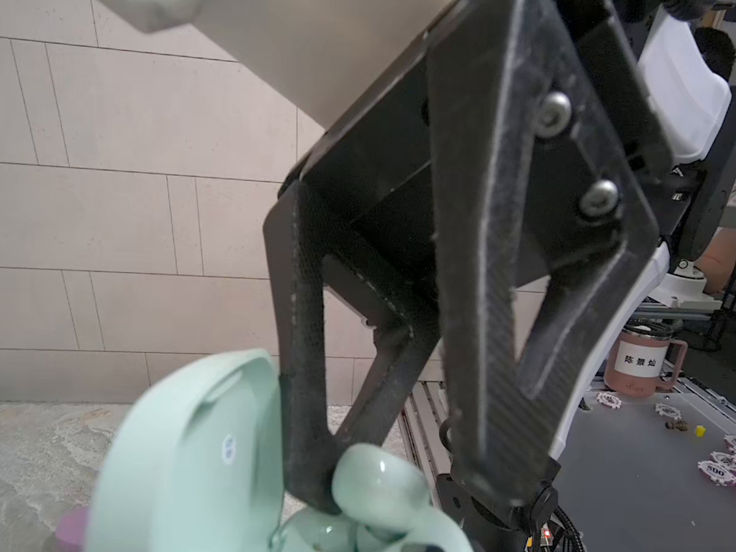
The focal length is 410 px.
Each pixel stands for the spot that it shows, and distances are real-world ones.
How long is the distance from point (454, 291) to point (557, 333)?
3.0cm

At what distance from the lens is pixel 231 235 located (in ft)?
1.975

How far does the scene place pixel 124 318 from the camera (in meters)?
0.623

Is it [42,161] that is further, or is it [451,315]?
[42,161]

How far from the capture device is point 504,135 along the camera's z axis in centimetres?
6.6

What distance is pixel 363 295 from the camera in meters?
0.128

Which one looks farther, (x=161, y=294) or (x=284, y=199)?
(x=161, y=294)

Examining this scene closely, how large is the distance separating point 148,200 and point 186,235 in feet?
0.204

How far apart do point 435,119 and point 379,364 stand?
75 mm

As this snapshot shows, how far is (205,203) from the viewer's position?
586mm

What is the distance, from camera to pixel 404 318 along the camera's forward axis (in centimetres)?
13.3

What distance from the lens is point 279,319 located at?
102 mm

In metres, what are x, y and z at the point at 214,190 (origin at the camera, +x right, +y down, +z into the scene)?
(-0.212, -0.106, 0.582)

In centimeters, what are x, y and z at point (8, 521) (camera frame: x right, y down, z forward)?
(-37.7, 24.0, 40.4)

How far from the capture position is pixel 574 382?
0.079m

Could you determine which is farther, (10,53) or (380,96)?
(10,53)

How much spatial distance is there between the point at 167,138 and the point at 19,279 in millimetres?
293
